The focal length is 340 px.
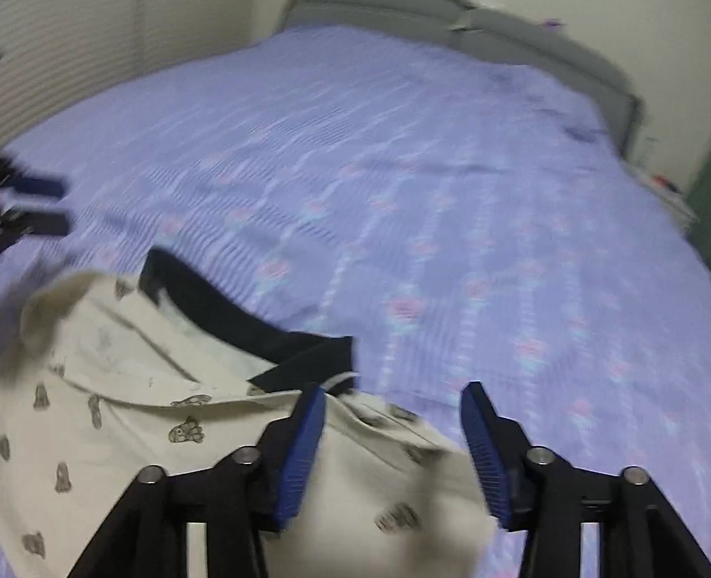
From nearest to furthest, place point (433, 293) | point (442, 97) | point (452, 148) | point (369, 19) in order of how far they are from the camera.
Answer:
1. point (433, 293)
2. point (452, 148)
3. point (442, 97)
4. point (369, 19)

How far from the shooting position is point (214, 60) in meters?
0.904

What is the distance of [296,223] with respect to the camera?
0.290 meters

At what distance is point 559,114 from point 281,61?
891mm

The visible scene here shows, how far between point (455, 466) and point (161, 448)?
16.2cm

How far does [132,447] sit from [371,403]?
14.6 cm

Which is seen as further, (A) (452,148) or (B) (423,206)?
(A) (452,148)

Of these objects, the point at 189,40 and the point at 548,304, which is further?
the point at 189,40

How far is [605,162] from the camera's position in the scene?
0.722 metres

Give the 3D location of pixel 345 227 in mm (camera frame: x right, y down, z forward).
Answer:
(-9, -54, 298)

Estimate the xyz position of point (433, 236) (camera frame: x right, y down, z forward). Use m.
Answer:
(0.073, -0.051, 0.317)

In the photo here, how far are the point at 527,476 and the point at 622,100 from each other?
183.6cm

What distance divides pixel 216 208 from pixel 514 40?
1.619 m

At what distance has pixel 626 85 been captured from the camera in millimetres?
1055

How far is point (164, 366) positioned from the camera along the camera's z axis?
0.579ft

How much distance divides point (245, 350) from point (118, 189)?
270mm

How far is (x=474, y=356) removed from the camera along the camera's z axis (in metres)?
0.227

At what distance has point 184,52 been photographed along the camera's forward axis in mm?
1403

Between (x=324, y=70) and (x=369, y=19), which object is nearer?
(x=324, y=70)

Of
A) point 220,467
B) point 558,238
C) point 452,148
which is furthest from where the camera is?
point 452,148

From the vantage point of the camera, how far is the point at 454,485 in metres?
0.156

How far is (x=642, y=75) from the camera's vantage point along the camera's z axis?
1059 millimetres

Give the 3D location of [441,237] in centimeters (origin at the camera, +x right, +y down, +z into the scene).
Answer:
(8.1, -4.9, 31.7)
